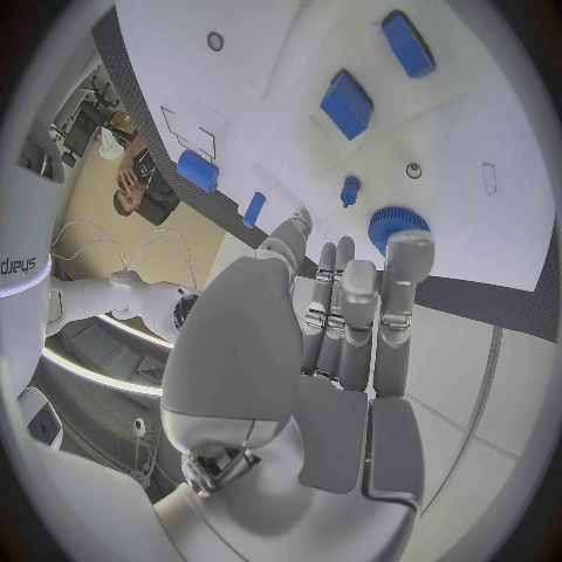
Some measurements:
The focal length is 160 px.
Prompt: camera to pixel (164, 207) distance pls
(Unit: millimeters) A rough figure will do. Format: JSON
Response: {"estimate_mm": 1120}

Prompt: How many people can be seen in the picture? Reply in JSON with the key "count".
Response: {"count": 1}

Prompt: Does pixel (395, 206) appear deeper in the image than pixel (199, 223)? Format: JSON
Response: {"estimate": false}

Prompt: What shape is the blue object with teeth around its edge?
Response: It is round, like a disc.

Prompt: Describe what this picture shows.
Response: A grey robot hand reaches toward a white table with several blue parts and small rings on it, while a person sits in the background.

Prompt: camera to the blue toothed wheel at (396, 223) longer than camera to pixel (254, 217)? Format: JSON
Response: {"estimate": false}

